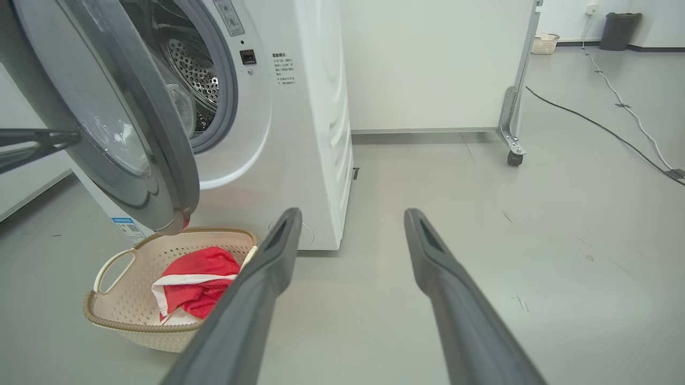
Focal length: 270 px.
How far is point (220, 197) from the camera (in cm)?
55.6
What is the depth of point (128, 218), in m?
0.640
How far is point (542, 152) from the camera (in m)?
0.933
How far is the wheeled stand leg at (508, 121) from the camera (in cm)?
94.1
